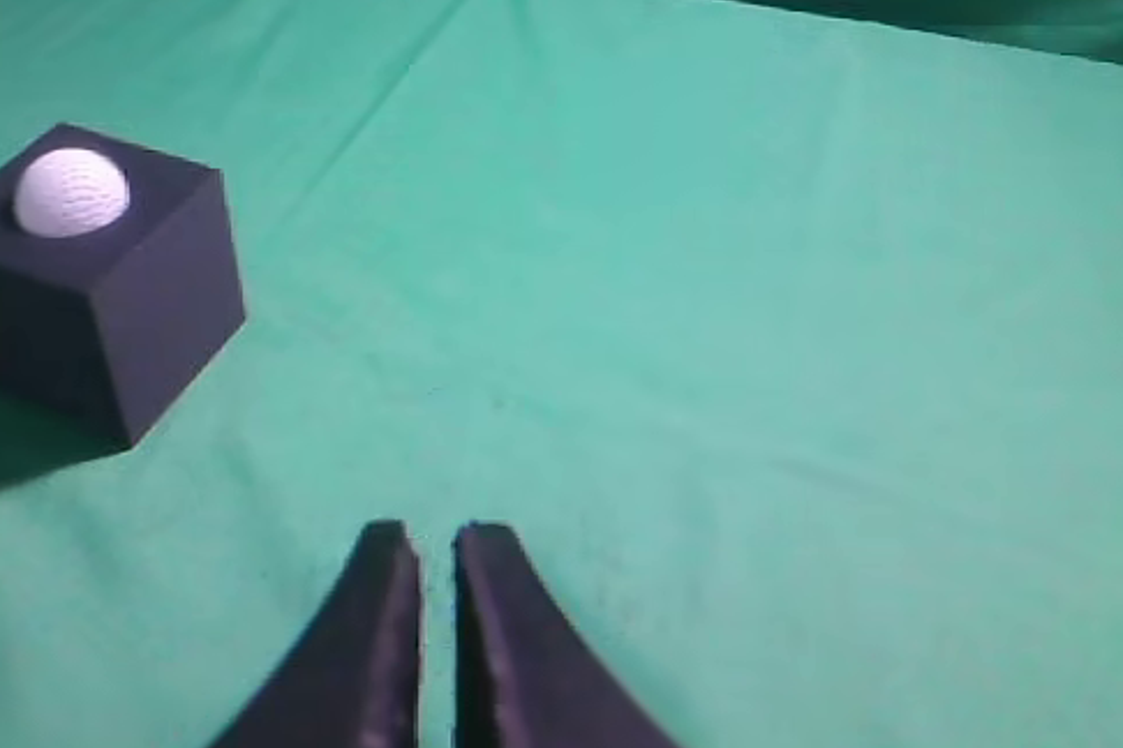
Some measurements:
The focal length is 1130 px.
If you cut the picture in two and binned the half without the ball, which half, right or left, did you bin? Answer: Right
Suppose two copies of the ball slid sideways at the same speed in opposite directions. Which way, right or left, is the one that exits the photo last going? Answer: Right
